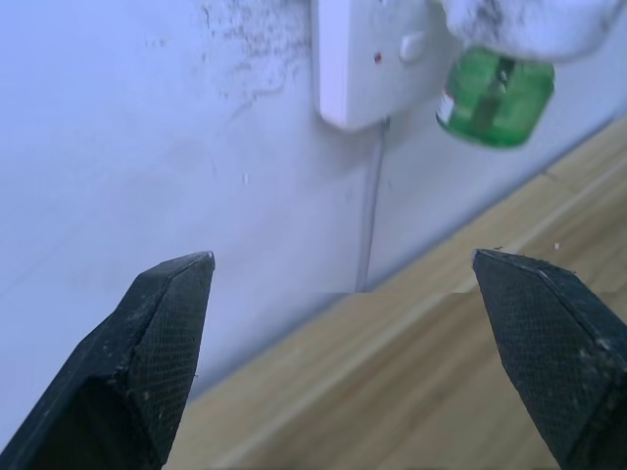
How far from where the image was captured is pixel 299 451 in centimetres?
25.1

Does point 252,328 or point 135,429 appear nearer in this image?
point 135,429

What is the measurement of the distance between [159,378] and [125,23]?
13.9 cm

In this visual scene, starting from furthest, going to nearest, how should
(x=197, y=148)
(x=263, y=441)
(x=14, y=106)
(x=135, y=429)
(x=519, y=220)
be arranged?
(x=519, y=220) > (x=263, y=441) > (x=197, y=148) > (x=14, y=106) > (x=135, y=429)

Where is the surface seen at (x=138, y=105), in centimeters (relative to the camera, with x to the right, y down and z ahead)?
(-7.4, -5.5, 16.6)

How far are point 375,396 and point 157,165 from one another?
0.21 metres

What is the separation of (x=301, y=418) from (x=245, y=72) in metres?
0.22

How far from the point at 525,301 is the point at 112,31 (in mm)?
164

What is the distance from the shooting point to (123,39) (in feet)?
0.49

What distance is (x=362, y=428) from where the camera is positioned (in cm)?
25.7

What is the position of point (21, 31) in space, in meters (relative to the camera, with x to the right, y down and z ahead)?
(-0.098, -0.068, 0.130)

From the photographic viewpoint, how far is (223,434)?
26.5cm

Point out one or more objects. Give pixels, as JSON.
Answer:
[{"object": "heater", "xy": [529, 23]}]

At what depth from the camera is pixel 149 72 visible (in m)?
0.16

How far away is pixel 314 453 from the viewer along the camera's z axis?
9.80 inches

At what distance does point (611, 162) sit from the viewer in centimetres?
44.0

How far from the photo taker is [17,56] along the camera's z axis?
5.22 inches

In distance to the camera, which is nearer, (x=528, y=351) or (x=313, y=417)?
(x=528, y=351)
